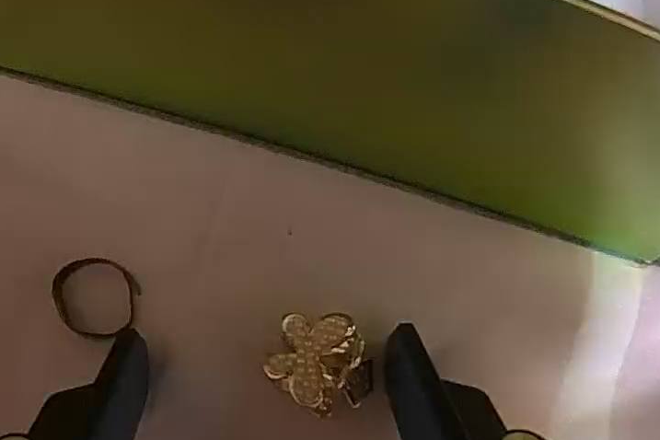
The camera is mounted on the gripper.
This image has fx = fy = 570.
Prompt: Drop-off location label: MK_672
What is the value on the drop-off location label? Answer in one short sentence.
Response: The drop-off location label is MK_672.

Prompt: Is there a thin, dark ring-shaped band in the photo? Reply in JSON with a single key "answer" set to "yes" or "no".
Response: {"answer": "yes"}

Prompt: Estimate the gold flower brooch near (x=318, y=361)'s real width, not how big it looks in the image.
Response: 23 millimeters

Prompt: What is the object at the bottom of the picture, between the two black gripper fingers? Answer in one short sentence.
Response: It is a gold, flower-shaped ornament that looks like a hair clip or brooch.

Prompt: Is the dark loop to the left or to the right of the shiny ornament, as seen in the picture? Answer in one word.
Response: Left

